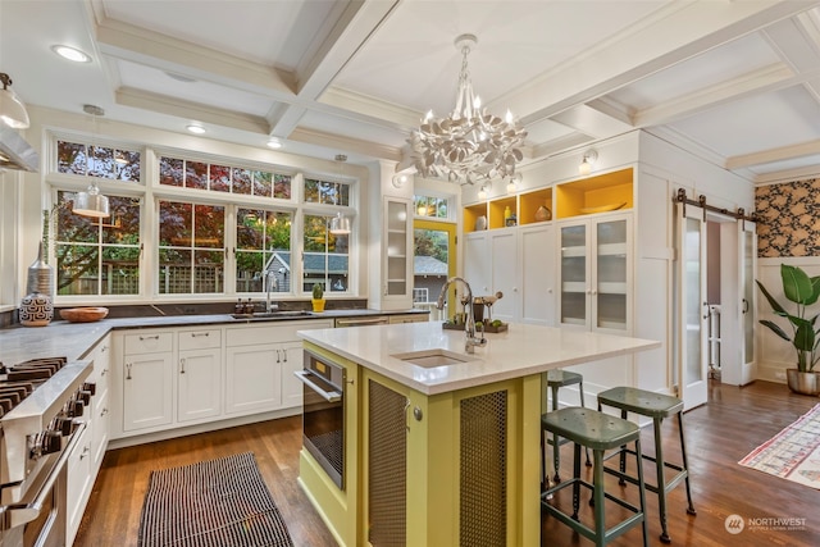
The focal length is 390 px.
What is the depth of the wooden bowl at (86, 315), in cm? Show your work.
Edges: (59, 314), (108, 314)
Actual size ≈ 38.3 cm
Apparent size = 108 − 59 = 49 px
Distance = focal length × actual size ÷ apparent size = 390 × 38.3 ÷ 49 = 304.8 cm
